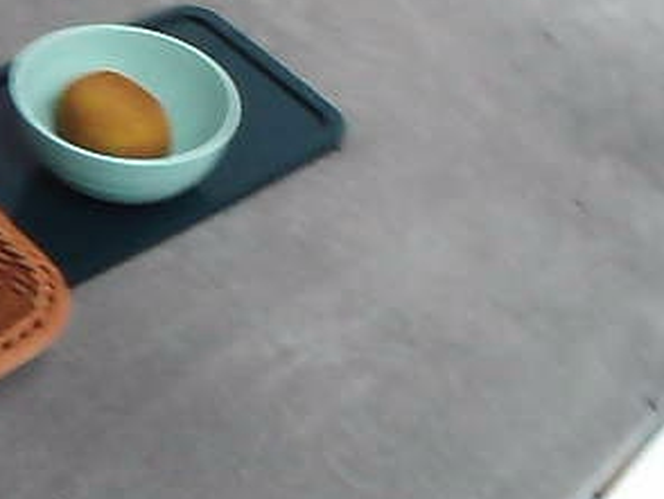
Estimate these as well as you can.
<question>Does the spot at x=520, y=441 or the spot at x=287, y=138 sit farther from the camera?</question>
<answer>the spot at x=287, y=138</answer>
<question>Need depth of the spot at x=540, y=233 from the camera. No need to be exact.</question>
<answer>roughly 650 mm</answer>
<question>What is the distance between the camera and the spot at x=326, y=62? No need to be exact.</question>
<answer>roughly 725 mm</answer>
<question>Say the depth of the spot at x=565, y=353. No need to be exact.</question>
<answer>roughly 581 mm</answer>
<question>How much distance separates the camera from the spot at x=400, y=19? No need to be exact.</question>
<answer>roughly 788 mm</answer>
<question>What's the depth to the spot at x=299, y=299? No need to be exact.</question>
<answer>roughly 566 mm</answer>
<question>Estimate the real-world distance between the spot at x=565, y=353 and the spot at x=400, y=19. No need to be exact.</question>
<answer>roughly 325 mm</answer>
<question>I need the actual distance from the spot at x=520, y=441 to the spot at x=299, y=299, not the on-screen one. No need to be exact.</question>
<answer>roughly 141 mm</answer>
